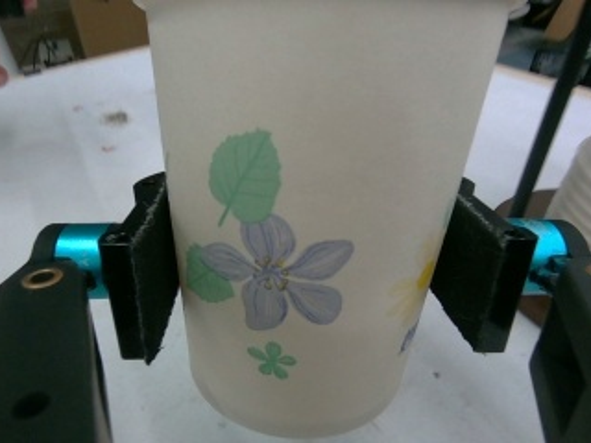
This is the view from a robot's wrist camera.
Estimate the camera's range to the point at (412, 414). Round it. Spell it out.
Fifteen centimetres.

How much distance separates the camera from the point at (318, 290)? Round it. Spell it out.
Seven centimetres.

How much distance lies between the point at (128, 63) and the point at (590, 83), point to point? Round it. Spell it out.
One hundred forty-five centimetres.

